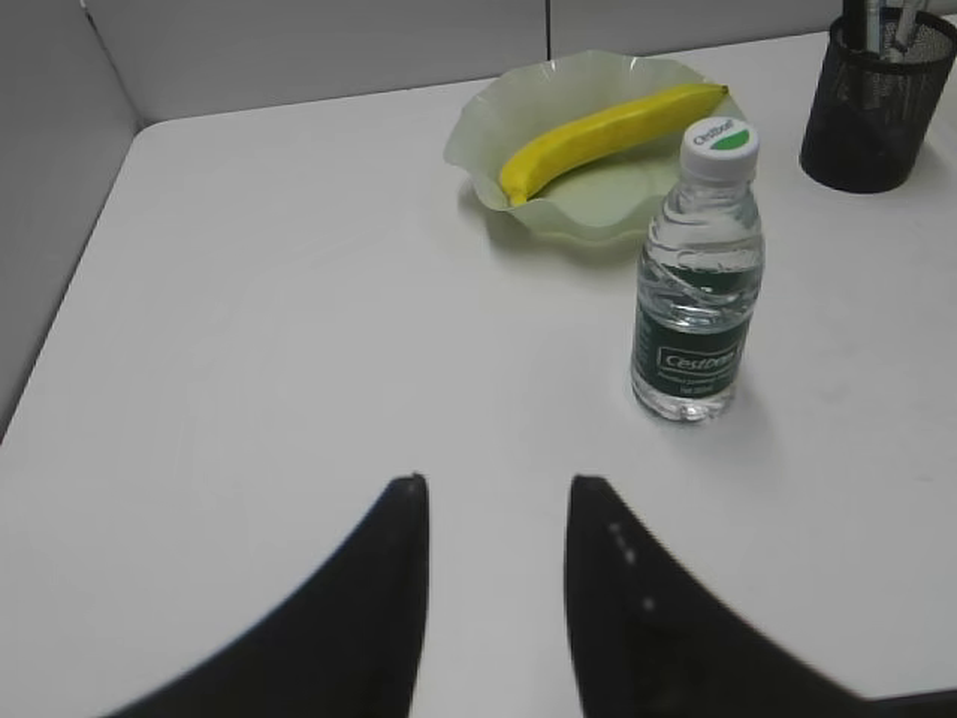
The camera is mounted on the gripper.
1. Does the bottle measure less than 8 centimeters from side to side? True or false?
true
